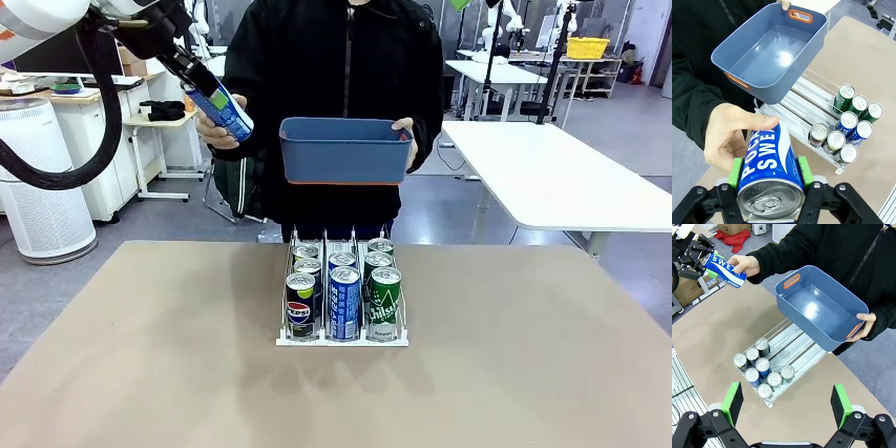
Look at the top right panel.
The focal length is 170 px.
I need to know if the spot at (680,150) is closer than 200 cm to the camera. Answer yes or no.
yes
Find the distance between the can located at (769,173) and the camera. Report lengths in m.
about 0.101 m
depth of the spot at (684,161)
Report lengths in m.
about 1.478 m
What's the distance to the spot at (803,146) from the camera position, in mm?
about 575 mm
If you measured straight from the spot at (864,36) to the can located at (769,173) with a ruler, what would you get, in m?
about 0.884 m
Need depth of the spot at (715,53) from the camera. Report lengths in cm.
about 37.4 cm
